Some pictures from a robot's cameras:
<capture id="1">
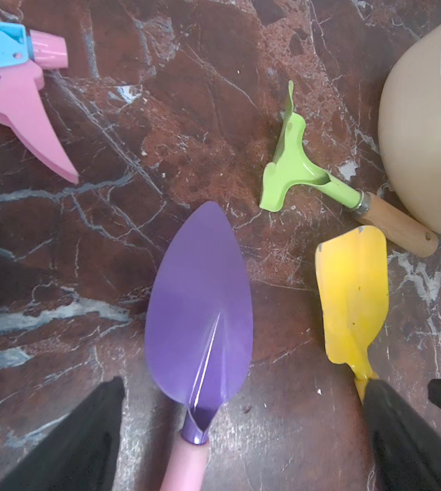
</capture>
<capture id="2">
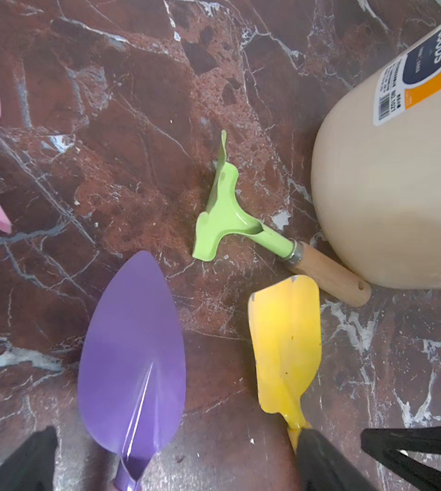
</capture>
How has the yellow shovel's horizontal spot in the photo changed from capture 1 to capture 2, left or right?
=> Left.
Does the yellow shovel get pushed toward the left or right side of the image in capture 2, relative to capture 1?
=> Left.
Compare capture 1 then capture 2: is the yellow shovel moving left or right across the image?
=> Left.
